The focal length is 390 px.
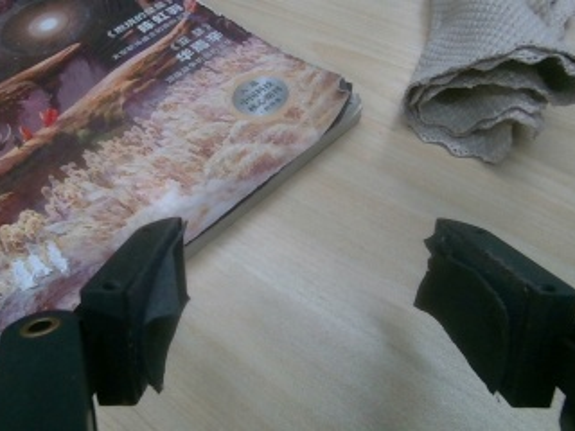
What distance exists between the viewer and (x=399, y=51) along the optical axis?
0.190 m

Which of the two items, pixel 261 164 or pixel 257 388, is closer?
pixel 257 388

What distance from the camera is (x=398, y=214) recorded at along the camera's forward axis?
0.473 ft

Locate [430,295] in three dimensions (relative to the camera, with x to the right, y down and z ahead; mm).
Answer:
(33, 19, 93)

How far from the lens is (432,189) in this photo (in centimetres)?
15.0

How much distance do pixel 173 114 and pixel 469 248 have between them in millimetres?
129

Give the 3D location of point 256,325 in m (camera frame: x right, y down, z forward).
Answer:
(-0.010, 0.035, 0.124)

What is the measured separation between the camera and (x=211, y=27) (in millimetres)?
192

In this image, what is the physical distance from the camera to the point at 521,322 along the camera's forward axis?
0.219 feet

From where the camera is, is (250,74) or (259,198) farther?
(250,74)

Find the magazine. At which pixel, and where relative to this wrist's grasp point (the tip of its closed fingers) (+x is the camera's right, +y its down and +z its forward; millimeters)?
(70, 153), offset (-92, -32, 41)

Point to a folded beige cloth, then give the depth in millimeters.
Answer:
(496, 85), 141 millimeters

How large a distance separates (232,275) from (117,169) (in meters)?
0.063

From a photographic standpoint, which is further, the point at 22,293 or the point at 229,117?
the point at 229,117

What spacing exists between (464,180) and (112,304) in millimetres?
134

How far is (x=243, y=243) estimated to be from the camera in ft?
0.456

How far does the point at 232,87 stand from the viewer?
17.1cm

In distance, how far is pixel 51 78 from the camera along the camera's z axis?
0.178 m

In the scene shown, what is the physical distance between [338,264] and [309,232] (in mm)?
16
